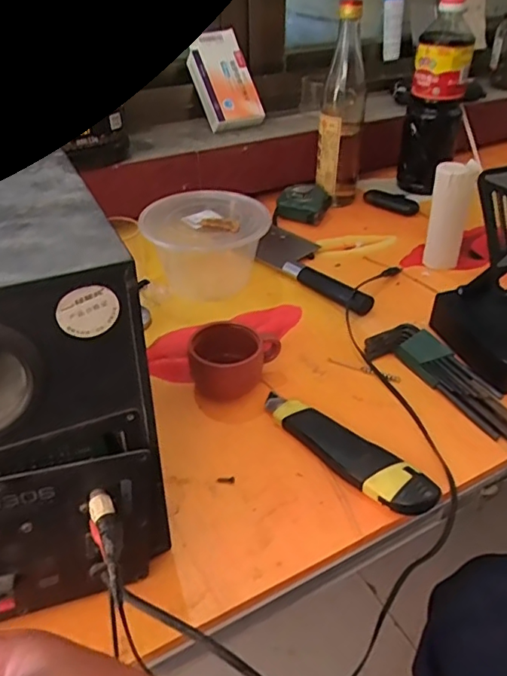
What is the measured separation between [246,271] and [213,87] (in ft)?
0.968

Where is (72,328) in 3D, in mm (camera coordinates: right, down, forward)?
(-82, -4, 252)

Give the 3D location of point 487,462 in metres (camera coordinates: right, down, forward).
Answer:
(0.183, 0.097, 0.431)

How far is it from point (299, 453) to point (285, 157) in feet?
1.629

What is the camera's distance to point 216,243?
0.613 metres

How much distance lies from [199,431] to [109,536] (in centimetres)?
18.7

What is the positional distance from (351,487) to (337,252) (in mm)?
353

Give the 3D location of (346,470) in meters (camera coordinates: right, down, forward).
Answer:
(0.073, 0.104, 0.435)

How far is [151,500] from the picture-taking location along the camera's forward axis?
12.75 inches

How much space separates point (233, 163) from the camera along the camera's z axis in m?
0.750

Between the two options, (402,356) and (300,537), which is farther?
(402,356)

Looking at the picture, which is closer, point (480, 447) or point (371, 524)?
point (371, 524)

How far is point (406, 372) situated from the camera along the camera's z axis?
1.695ft

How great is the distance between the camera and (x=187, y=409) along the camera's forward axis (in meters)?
0.480

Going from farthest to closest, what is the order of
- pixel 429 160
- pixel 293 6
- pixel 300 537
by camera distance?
pixel 293 6 → pixel 429 160 → pixel 300 537

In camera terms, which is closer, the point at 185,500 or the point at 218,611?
the point at 218,611

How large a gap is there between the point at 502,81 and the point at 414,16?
0.218 m

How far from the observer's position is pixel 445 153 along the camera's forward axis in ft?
2.545

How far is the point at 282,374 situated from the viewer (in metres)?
0.515

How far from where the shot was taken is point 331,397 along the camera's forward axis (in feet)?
1.631

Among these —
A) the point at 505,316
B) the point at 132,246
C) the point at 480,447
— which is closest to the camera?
the point at 480,447

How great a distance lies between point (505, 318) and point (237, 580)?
0.332 meters

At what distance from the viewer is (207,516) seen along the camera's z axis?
0.398 m
